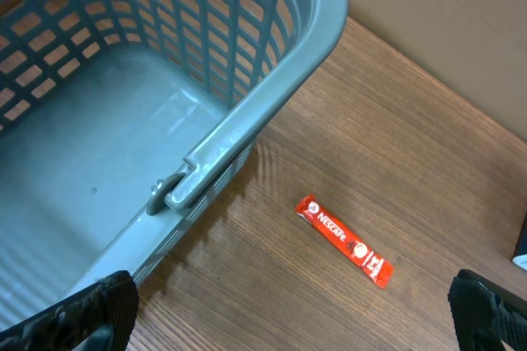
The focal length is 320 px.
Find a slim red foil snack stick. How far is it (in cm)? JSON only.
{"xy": [376, 267], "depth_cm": 42.0}
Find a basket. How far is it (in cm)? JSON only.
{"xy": [137, 87], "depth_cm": 41.6}
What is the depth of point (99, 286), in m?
0.080
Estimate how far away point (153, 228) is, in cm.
15.4
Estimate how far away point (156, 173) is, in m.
0.396
